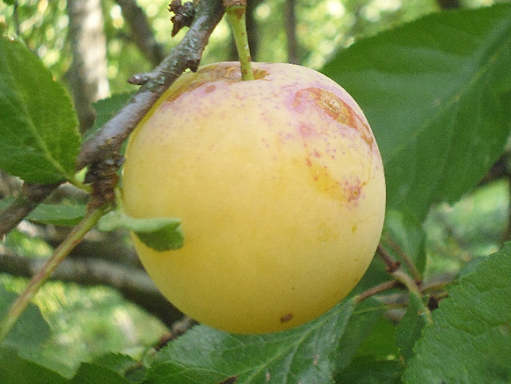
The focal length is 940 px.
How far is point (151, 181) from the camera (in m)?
0.146
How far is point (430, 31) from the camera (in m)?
0.221
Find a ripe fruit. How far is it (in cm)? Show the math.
Location: (258, 194)
Edges: (226, 63), (289, 327)
Size in the image = √((289 - 226)² + (327 - 63)²) = 271 px
Real size ≈ 4.2 cm
Distance = focal length · real size / size in the image = 940 · 4.2 / 271 = 14.6 cm
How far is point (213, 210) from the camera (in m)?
0.143
